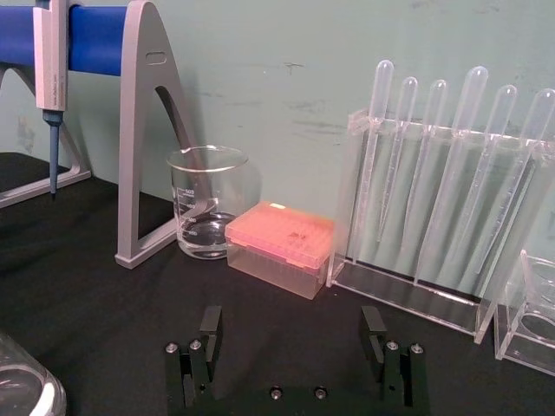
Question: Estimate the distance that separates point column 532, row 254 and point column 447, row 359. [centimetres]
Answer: About 13.6 cm, straight-line.

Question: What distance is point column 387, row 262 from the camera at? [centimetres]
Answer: About 39.6 cm from the camera.

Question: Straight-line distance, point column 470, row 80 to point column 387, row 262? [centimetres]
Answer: It's about 20.8 cm.

